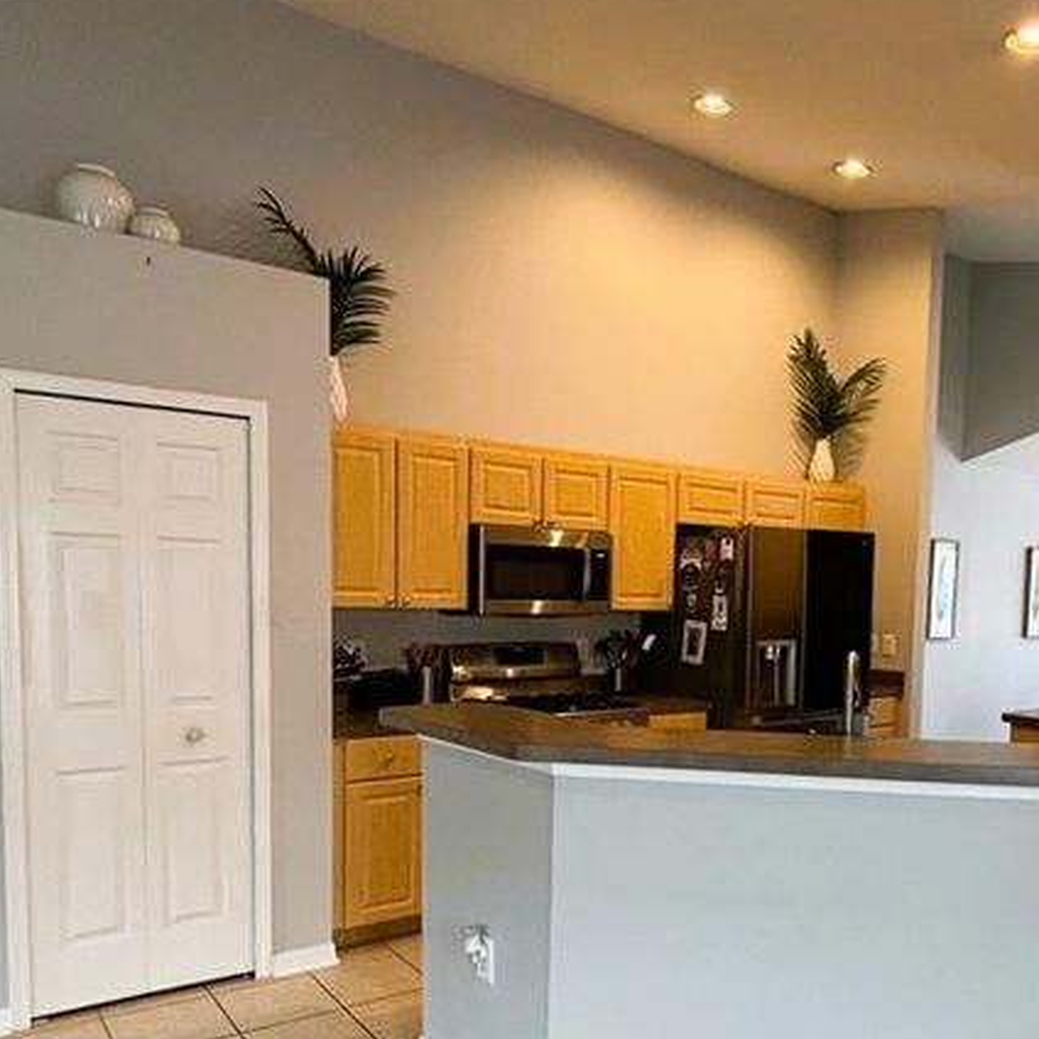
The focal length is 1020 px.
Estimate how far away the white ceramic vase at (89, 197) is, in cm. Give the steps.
Edges: (54, 198), (134, 198)
Real span ≈ 26.5 cm
Span in the image = 134 - 54 = 80 px
Distance = focal length * real span / span in the image = 1020 * 26.5 / 80 = 337.9 cm
